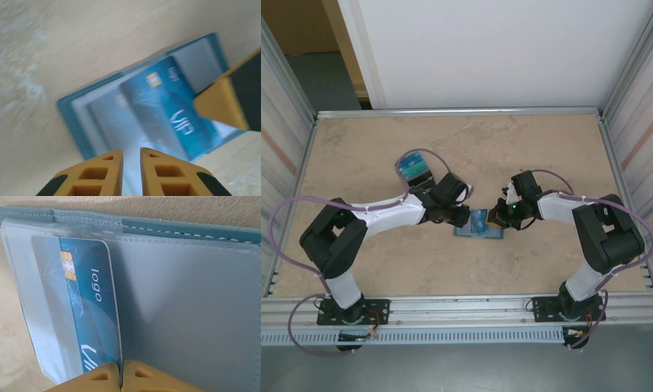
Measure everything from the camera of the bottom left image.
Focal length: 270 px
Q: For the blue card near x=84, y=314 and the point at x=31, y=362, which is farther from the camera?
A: It's the point at x=31, y=362.
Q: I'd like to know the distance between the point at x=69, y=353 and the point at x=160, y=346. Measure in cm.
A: Looks like 5.7 centimetres.
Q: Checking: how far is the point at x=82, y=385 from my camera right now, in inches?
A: The camera is 3.0 inches from the point at x=82, y=385.
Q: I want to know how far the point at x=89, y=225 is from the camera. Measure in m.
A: Around 0.096 metres.
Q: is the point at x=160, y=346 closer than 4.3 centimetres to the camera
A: no
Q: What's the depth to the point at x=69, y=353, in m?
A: It's 0.129 metres away.
